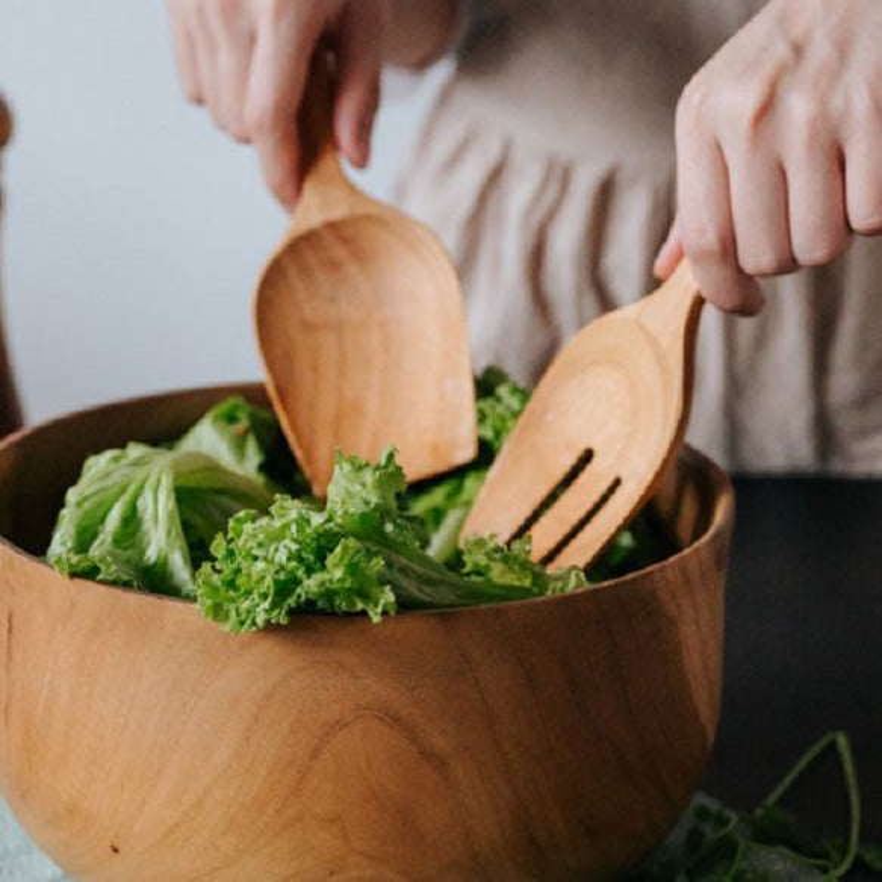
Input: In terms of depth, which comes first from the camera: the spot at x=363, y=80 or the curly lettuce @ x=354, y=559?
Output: The curly lettuce @ x=354, y=559
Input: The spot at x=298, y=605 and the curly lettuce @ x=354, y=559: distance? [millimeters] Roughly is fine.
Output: 23 millimetres
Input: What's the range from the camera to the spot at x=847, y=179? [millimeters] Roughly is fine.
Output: 875 millimetres
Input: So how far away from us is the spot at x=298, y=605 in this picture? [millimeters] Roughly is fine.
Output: 776 millimetres
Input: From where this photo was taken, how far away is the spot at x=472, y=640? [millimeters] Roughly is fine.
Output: 781 millimetres
